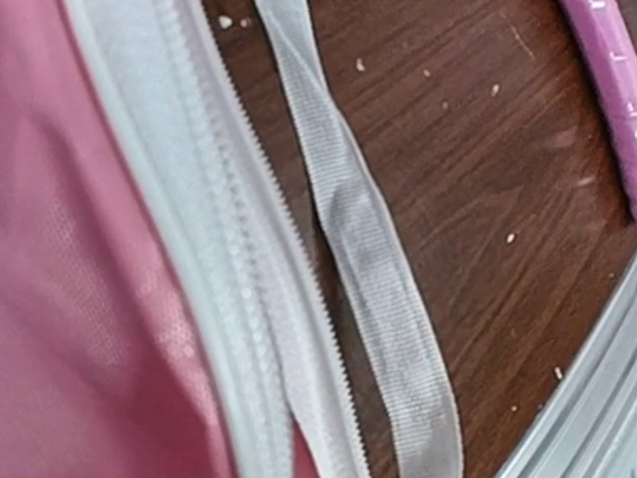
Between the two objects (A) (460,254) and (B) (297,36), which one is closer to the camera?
(B) (297,36)

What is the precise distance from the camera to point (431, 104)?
0.594 feet

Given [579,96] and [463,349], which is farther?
[579,96]

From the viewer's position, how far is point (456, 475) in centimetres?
18.3

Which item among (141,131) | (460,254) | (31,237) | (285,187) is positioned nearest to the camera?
(141,131)

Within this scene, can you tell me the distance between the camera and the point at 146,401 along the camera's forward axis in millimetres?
113

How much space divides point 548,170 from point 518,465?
0.120 metres

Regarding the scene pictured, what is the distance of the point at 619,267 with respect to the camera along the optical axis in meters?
0.254

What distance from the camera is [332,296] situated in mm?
156

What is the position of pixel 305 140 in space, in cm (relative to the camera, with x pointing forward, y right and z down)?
(15.2, -0.3, -2.7)

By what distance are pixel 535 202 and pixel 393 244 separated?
3.21 inches

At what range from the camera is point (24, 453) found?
10.3 centimetres

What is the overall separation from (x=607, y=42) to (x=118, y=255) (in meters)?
0.227

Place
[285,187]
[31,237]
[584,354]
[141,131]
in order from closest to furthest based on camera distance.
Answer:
1. [141,131]
2. [31,237]
3. [285,187]
4. [584,354]

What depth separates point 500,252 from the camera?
19.9 centimetres

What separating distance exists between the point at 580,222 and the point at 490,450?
106 millimetres

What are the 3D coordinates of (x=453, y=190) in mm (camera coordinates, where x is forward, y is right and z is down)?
(185, 45, -16)

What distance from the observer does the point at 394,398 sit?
0.168 meters

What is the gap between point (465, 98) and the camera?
0.190 metres

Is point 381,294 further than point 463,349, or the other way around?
point 463,349

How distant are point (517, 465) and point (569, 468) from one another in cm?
4.4

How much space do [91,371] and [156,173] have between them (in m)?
0.057

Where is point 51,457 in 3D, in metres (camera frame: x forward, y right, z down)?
(0.105, -0.057, 0.047)
